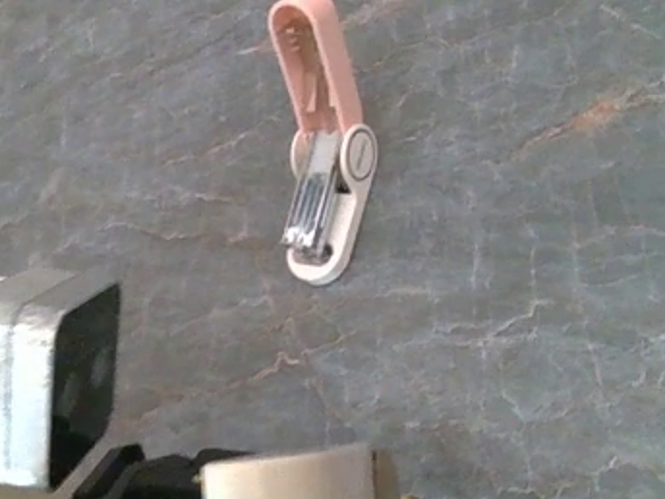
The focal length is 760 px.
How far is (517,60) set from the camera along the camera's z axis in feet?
1.026

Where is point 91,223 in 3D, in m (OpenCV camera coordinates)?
(-0.134, -0.015, 0.412)

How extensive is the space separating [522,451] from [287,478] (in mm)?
133

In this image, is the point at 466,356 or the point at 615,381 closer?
the point at 615,381

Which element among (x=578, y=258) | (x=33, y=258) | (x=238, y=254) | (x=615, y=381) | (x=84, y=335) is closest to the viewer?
(x=84, y=335)

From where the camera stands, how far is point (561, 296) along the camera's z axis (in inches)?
10.62

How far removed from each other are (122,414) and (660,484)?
23.3cm

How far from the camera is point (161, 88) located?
0.420 m

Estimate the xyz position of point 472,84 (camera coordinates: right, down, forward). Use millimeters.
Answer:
(55, -66, 319)

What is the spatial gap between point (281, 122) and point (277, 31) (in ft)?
0.235

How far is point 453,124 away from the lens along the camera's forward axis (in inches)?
12.49

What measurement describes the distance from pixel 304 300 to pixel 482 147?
0.094 metres

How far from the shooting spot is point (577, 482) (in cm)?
24.5

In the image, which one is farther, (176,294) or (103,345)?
(176,294)

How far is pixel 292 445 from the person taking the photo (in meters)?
0.301

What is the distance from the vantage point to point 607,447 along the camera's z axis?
0.244 meters

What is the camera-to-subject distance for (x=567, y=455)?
0.250 m

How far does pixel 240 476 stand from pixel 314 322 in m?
0.169

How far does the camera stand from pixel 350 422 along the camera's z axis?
29.2cm

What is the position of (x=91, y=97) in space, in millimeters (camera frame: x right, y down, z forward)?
(-144, -91, 451)

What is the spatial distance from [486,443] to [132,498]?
12.8cm

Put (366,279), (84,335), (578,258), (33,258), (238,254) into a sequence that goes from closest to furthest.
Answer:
1. (84,335)
2. (578,258)
3. (366,279)
4. (238,254)
5. (33,258)

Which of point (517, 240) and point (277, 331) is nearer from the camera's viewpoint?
point (517, 240)
